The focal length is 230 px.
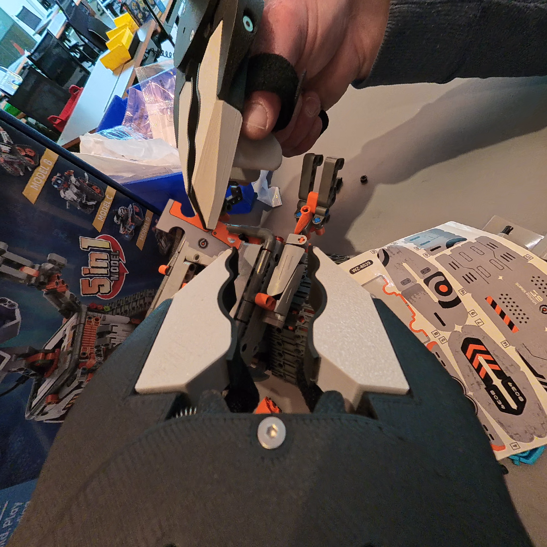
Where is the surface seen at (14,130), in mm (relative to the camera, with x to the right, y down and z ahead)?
(-194, -107, 172)

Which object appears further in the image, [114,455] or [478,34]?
[478,34]

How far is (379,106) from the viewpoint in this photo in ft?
0.99

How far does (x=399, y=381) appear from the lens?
0.206 ft

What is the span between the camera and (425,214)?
23.4 centimetres

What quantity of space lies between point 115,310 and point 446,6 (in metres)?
0.35

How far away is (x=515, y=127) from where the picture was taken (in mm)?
227

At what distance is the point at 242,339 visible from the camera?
150 millimetres

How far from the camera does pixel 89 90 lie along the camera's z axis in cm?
203.5

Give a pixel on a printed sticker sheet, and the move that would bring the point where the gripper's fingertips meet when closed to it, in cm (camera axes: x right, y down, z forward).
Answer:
(444, 296), offset (12.8, 3.3, 2.1)

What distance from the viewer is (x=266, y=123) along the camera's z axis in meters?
0.13

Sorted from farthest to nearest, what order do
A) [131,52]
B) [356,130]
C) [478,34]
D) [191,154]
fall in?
[131,52] → [356,130] → [478,34] → [191,154]

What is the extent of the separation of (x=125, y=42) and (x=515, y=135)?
266.7 cm

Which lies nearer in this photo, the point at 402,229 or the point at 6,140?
the point at 6,140

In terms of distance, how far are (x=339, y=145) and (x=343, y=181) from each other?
61mm

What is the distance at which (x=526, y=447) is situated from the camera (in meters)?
0.15

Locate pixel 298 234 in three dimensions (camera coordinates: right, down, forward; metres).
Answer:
(0.018, -0.027, 0.162)

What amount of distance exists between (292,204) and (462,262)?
0.634 ft
